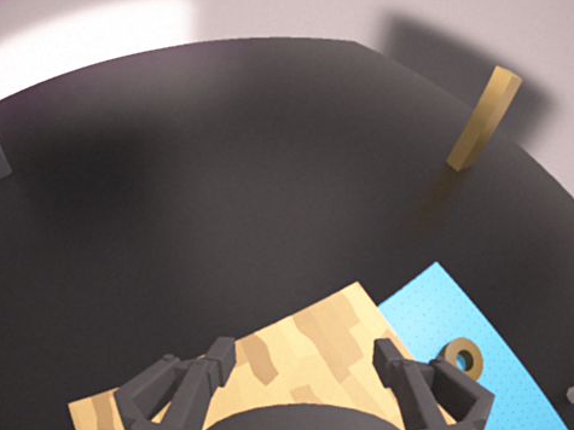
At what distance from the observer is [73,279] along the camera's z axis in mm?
1074

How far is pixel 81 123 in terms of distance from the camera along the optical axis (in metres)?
1.922

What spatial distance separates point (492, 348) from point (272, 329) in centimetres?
33.6

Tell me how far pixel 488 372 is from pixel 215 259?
116.3 centimetres

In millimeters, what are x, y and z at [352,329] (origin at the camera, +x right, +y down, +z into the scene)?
(81, 143, 333)

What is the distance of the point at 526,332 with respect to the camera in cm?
116.0

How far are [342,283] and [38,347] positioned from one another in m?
1.451

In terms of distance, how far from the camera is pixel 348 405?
26.6 centimetres

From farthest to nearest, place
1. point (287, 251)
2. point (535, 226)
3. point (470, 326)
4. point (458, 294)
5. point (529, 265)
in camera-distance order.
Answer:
1. point (535, 226)
2. point (529, 265)
3. point (287, 251)
4. point (458, 294)
5. point (470, 326)

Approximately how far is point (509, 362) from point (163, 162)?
6.130 feet

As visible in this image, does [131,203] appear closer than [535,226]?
Yes

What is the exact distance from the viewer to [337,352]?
1.018 feet

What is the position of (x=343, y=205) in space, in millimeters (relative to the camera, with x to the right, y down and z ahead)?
(327, -53, 1633)

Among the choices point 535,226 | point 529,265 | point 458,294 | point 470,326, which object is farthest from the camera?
point 535,226

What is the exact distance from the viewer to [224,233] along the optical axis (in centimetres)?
138.4

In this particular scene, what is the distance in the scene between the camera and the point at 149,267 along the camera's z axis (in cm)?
119.5

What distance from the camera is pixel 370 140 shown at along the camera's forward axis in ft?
7.222

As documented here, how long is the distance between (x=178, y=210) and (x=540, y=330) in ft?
7.472

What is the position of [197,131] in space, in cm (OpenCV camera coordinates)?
(-65.3, -61.2, 196.3)

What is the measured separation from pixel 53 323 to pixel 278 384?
1.246 meters

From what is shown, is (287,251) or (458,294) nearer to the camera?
(458,294)

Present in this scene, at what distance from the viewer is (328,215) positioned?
5.126 ft

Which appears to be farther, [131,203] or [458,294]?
[131,203]
